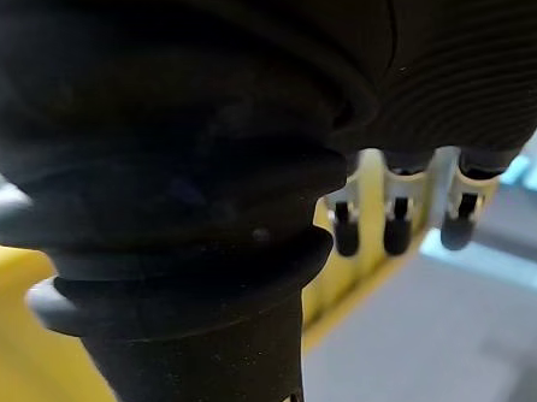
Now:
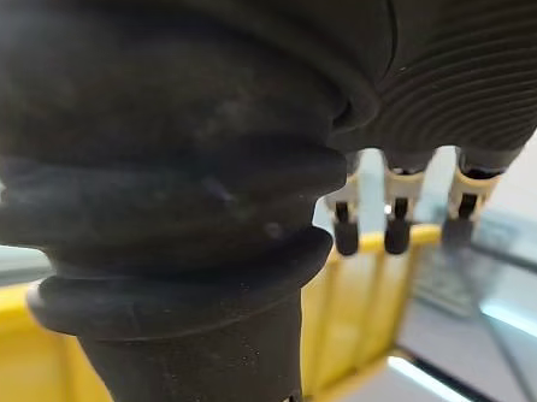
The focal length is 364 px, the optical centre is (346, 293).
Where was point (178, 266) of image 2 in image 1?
on the gripper
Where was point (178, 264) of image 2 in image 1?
on the gripper
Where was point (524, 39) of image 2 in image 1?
on the gripper
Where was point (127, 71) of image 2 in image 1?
on the gripper
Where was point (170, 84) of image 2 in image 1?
on the gripper
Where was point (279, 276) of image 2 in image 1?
on the gripper
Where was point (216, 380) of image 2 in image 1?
on the gripper
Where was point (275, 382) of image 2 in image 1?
on the gripper
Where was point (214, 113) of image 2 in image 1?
on the gripper
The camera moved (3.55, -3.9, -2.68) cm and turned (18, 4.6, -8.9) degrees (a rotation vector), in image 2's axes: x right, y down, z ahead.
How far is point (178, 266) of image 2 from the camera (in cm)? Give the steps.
In image 1: it moves with the camera, so can't triangulate
Depth by eye: about 5.4 cm
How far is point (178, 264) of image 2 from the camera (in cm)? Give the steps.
In image 1: it moves with the camera, so can't triangulate
Depth by eye: about 5.4 cm
